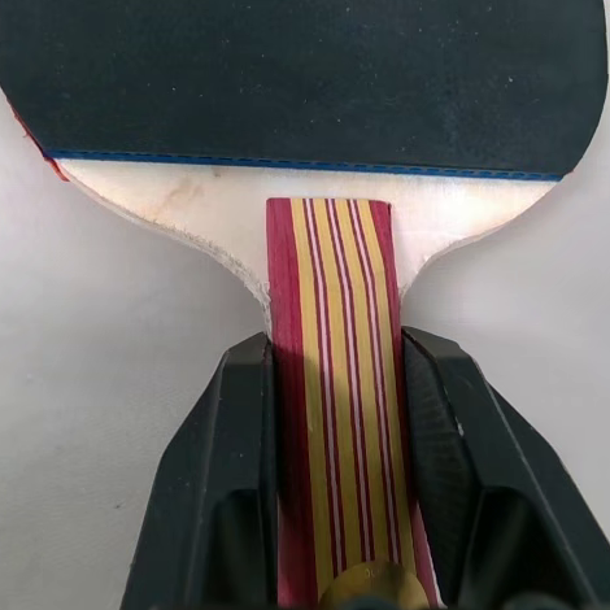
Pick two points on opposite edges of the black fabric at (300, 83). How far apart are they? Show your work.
True size ≈ 13.6 cm
Opposite edges: (0, 83), (606, 83)
Size in the image = 606 - 0 = 606 px
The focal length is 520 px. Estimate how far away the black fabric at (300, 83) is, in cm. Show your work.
Depth = focal length × true size / size in the image = 520 × 13.6 / 606 = 11.7 cm
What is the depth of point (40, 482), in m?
0.10
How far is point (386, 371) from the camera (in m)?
0.09
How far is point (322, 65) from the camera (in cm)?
10.8
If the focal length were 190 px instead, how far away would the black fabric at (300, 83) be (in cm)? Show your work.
Depth = focal length × true size / size in the image = 190 × 13.6 / 606 = 4.3 cm
